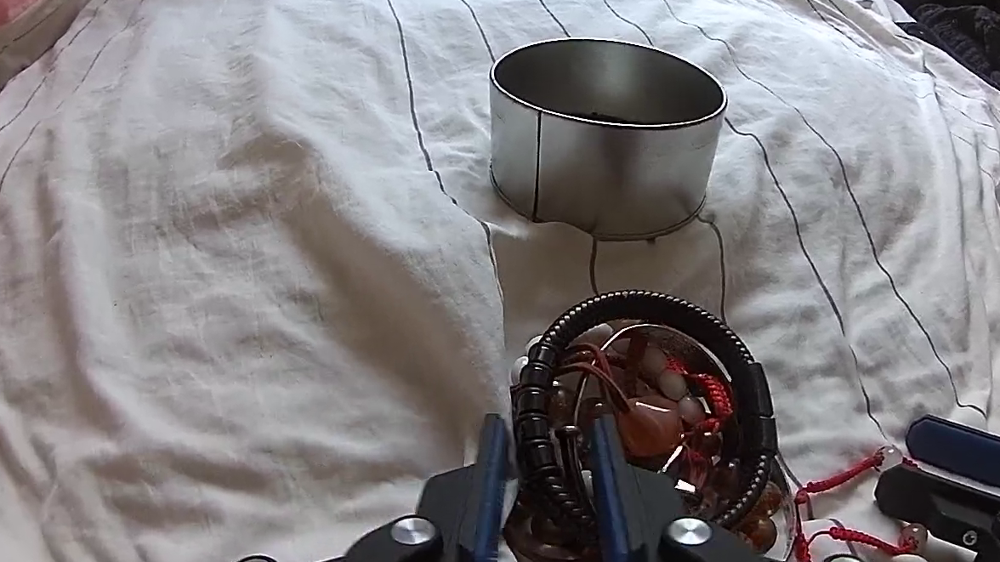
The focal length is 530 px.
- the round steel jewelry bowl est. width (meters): 0.089
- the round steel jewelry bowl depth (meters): 0.173
